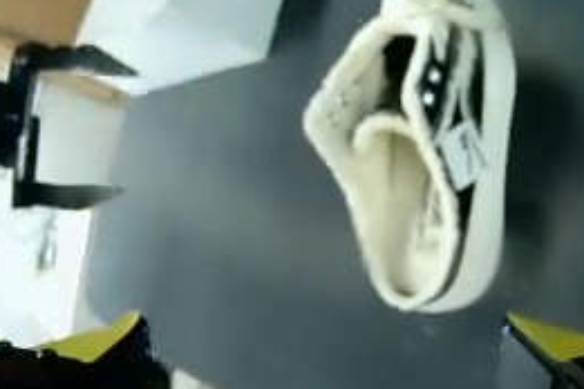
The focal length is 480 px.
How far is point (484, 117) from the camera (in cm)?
29.5
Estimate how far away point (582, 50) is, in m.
0.29
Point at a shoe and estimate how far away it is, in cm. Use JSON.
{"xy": [408, 115], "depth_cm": 24.9}
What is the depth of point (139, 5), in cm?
75.4
